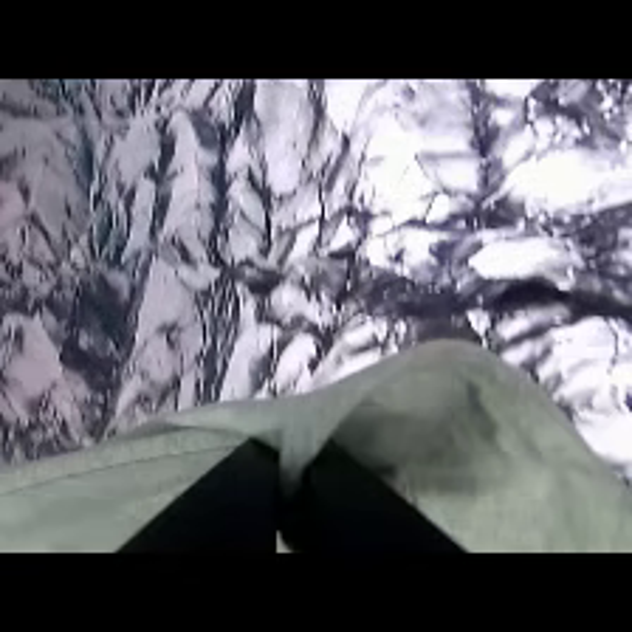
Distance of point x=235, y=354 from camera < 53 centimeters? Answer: yes
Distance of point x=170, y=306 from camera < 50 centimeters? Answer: yes
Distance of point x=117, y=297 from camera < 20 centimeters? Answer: no
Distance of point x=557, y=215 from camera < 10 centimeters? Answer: no
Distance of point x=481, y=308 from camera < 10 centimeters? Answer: no
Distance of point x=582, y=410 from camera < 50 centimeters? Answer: yes
